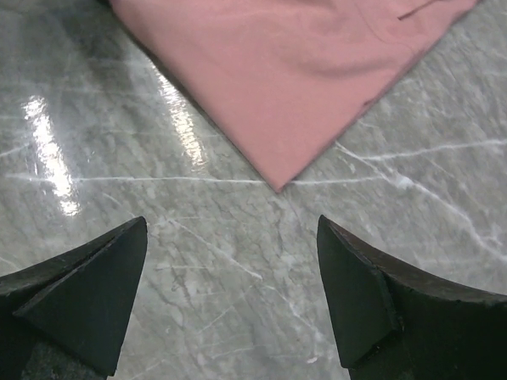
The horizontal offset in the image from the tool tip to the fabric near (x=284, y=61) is 4.5 centimeters to the right.
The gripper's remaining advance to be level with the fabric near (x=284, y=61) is 21.3 centimeters.
